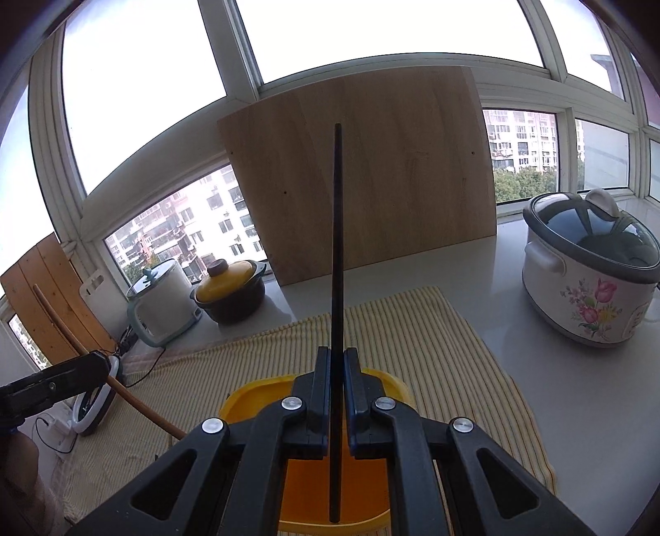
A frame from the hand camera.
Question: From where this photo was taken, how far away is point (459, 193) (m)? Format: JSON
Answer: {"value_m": 0.475}

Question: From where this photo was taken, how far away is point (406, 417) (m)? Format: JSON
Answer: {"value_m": 0.072}

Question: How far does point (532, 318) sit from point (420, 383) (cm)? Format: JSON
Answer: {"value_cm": 21.5}

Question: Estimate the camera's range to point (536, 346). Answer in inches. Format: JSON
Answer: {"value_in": 10.5}

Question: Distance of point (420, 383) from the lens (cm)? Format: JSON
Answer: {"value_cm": 29.2}

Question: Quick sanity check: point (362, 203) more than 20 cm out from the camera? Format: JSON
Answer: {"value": true}

